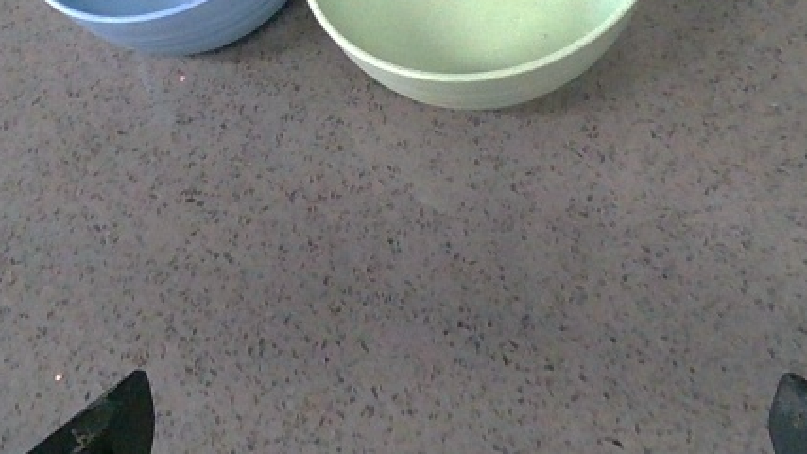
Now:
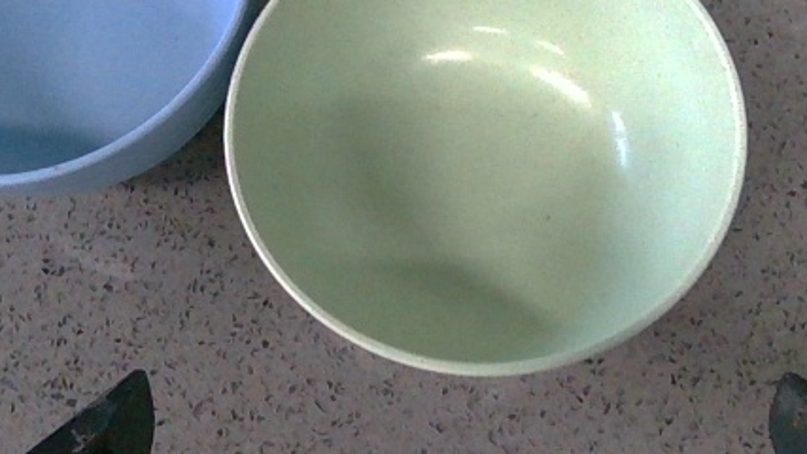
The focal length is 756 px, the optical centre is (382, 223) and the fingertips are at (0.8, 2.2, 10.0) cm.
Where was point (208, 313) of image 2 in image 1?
[297, 133]
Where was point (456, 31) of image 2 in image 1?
out of view
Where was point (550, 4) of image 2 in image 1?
out of view
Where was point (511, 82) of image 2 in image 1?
out of view
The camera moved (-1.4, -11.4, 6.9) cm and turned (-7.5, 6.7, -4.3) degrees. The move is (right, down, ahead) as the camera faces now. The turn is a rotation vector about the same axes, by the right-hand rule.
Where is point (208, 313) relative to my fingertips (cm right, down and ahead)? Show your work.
In image 1: (297, 133)
Lens distortion: small
With the camera's turn undone = (297, 133) rotated by (7.5, -6.7, 4.3) degrees = (214, 18)
Disparity in y = 18 - 313 = -295 px
Pixels from centre = 18 - 223 = -205 px
Depth = (focal length · move down - pixels from centre · move ahead) / disparity = (756 · (-11.4) - (-205) · 6.9) / (-295) = (-8618.4 - (-1414.5)) / (-295) = -7203.9 / (-295) = 24.4 cm
Right of the camera = (x - centre x) · depth / focal length = (208 - 382) · 24.4 / 756 = -5.6 cm
Down from the camera = (y - centre y) · depth / focal length = (313 - 223) · 24.4 / 756 = 2.9 cm
Offset = (right, down, depth) - fingertips = (-5.6, 2.9, 24.4) - (0.8, 2.2, 10.0) = (-6.4, 0.7, 14.4) cm
Is that point where the fingertips would close? no
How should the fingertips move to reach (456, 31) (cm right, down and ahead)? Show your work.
In image 1: out of view, so can't triangulate
Depth ≈ 24.6 cm
Right of the camera = (x - centre x) · depth / focal length = (456 - 382) · 24.6 / 756 = 2.4 cm
Down from the camera = (y - centre y) · depth / focal length = (31 - 223) · 24.6 / 756 = -6.2 cm
Offset = (right, down, depth) - fingertips = (2.4, -6.2, 24.6) - (0.8, 2.2, 10.0) = (1.6, -8.4, 14.6) cm
Is that point where the fingertips would close? no
